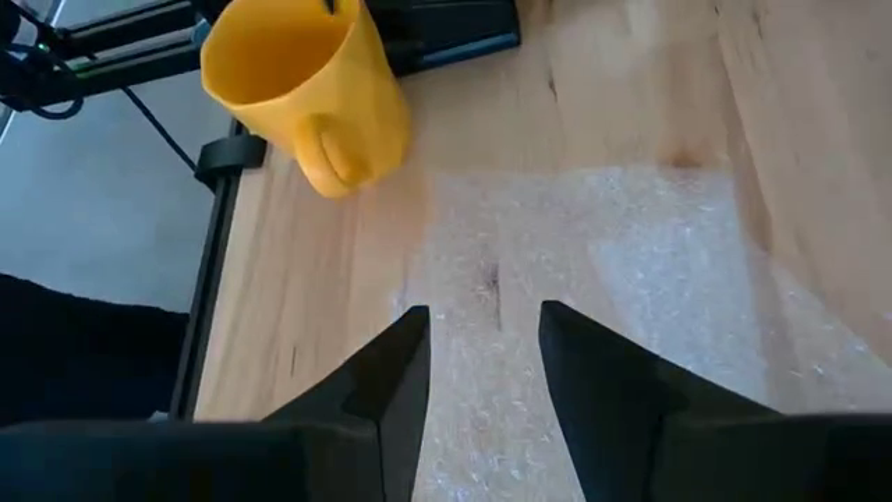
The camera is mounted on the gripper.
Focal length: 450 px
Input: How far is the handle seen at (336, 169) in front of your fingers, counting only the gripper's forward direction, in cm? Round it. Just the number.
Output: 13
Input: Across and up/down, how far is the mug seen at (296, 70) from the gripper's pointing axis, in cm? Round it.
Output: 10 left, 6 up
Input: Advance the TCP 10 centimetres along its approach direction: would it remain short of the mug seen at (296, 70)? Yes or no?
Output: yes
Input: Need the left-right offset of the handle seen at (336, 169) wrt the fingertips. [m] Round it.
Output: 0.07 left
